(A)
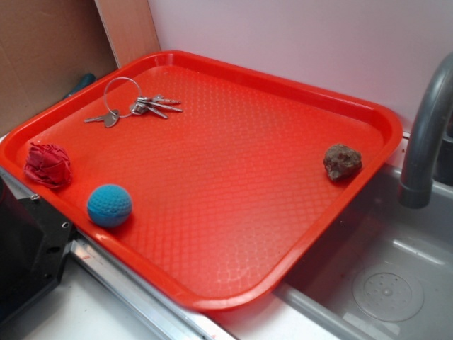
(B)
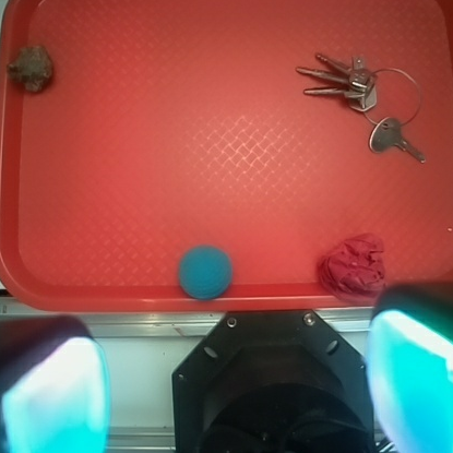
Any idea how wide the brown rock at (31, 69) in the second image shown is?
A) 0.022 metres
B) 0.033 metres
B
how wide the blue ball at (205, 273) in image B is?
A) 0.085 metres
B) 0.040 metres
B
